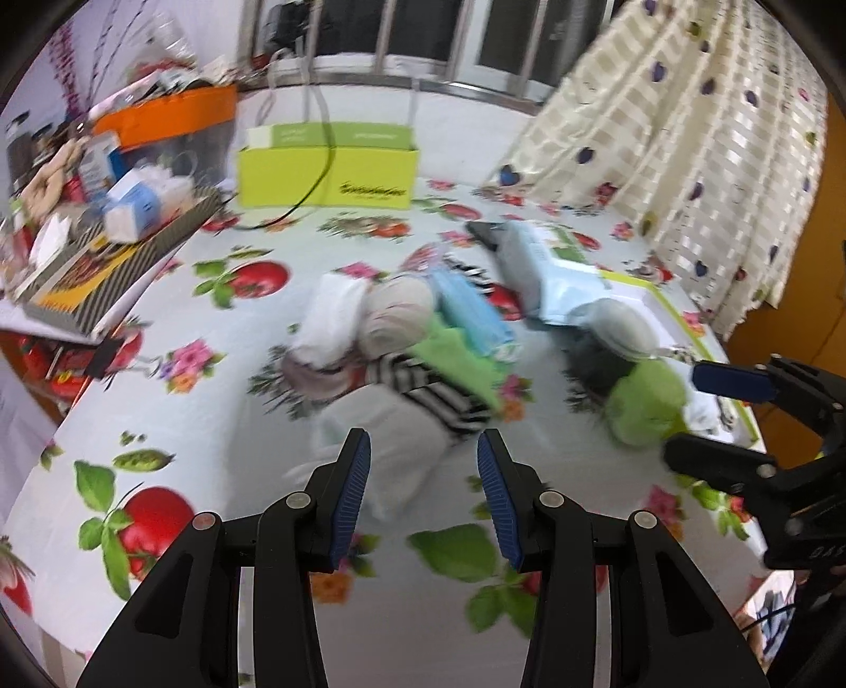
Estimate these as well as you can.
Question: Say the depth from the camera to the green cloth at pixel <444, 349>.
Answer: 21.8 centimetres

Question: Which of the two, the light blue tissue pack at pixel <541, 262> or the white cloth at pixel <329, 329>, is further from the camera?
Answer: the light blue tissue pack

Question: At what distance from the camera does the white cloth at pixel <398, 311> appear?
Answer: 21.8 centimetres

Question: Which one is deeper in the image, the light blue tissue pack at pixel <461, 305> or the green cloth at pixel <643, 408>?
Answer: the light blue tissue pack

